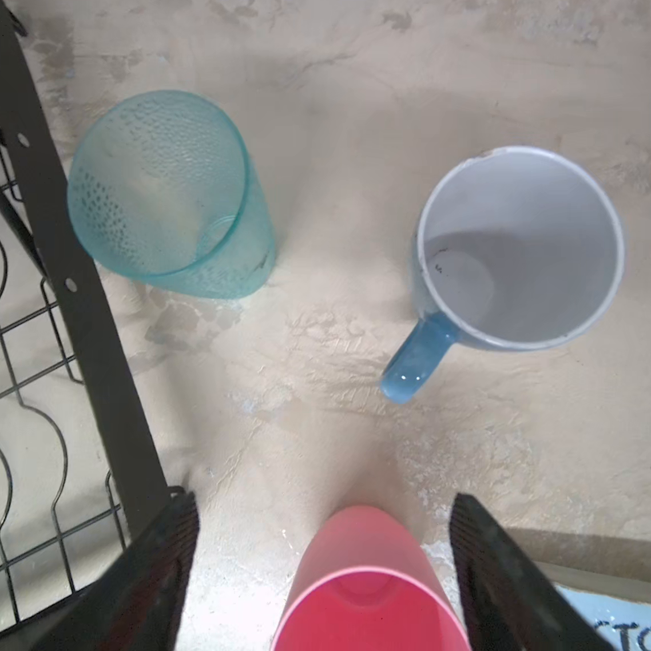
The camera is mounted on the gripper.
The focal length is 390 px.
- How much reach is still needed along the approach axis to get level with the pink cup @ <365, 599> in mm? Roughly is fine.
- It's 74 mm.
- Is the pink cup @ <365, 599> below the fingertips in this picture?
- Yes.
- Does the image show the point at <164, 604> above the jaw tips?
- No.
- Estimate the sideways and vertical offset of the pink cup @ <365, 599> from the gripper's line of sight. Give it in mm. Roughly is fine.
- That's 25 mm to the right and 168 mm down.
